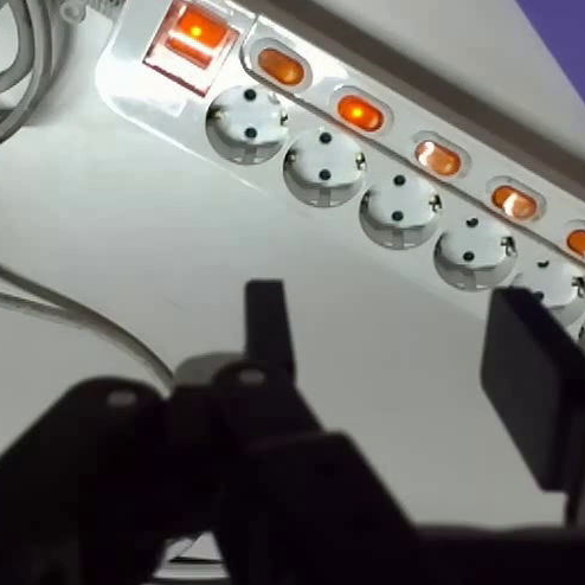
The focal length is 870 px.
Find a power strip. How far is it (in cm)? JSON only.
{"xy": [222, 75], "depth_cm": 39.5}
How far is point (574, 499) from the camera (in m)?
0.135
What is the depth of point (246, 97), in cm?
41.4
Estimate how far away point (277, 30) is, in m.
0.388
